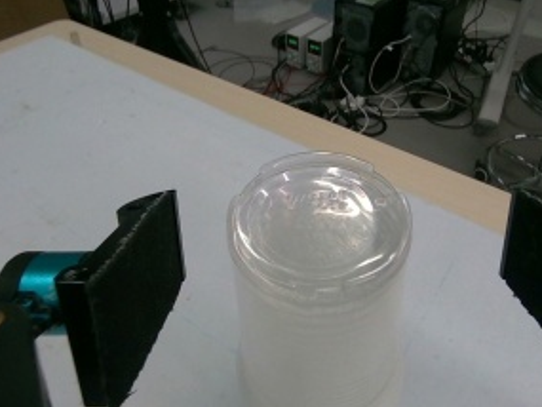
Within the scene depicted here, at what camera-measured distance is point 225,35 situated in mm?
2169

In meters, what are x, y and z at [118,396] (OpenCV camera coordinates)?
(-0.026, 0.034, 0.074)

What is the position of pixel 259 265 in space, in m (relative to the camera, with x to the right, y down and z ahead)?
(-0.003, 0.015, 0.105)

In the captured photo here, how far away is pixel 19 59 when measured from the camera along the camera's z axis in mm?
594

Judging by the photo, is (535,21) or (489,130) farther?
(535,21)

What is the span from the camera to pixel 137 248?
0.267 feet

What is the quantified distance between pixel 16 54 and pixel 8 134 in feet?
0.682

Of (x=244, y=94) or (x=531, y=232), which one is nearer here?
(x=531, y=232)

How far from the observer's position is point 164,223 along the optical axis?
0.304 feet

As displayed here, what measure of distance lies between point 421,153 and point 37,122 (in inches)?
48.51

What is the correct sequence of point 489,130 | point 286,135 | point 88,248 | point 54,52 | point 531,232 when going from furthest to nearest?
1. point 489,130
2. point 54,52
3. point 286,135
4. point 88,248
5. point 531,232

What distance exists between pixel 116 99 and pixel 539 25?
223.3cm

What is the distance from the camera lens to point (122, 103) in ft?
1.640

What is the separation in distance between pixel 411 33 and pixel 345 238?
1.692 metres

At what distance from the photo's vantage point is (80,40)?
0.678 m

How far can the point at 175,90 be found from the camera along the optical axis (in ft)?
1.816

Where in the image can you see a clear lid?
[320,215]

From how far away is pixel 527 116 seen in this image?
1.489 metres
